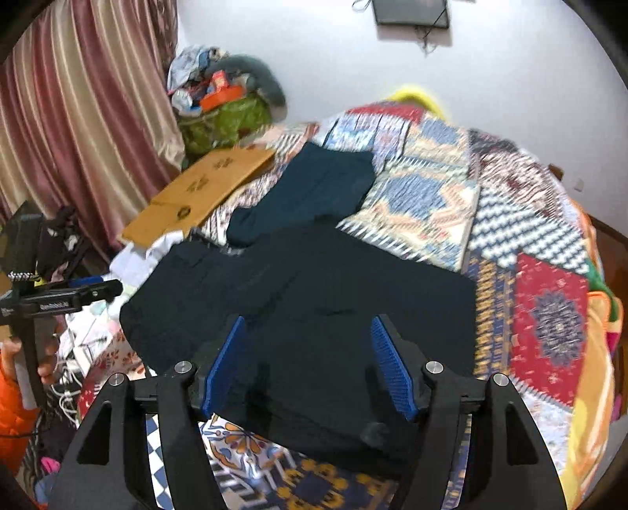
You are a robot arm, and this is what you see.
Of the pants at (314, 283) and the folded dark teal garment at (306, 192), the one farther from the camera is the folded dark teal garment.
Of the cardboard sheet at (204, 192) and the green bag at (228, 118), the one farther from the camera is the green bag.
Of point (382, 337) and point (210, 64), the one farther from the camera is point (210, 64).
